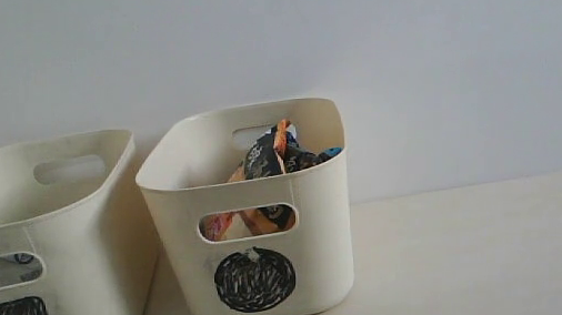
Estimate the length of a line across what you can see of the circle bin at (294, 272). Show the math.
Physical size ≈ 15.7 cm
Opposite edges: (158, 229), (348, 198)
Apparent size = sqrt((348 - 158)^2 + (229 - 198)^2) = 193 px
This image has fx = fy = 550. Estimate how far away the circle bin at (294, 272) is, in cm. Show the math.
Distance from the camera = focal length * physical size / apparent size = 550 * 15.7 / 193 = 44.7 cm
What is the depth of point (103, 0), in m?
0.571
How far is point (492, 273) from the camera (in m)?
0.511
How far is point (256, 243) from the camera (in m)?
0.444
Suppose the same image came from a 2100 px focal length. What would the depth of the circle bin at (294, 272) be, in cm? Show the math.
Distance from the camera = focal length * physical size / apparent size = 2100 * 15.7 / 193 = 170.8 cm
